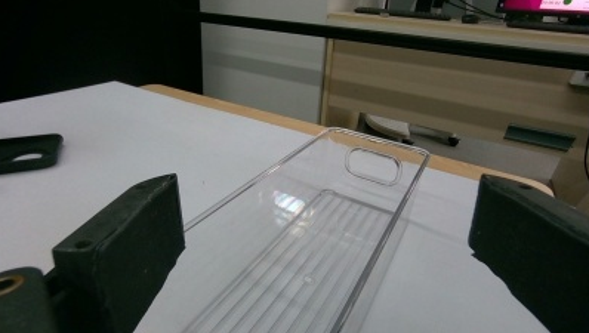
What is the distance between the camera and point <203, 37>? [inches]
71.1 inches.
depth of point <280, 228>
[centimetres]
28.2 centimetres.
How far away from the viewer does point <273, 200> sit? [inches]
10.0 inches.
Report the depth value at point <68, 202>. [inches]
12.1 inches.
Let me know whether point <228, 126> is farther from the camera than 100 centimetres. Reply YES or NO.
NO.
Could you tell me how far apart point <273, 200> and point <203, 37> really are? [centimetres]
179.4 centimetres.
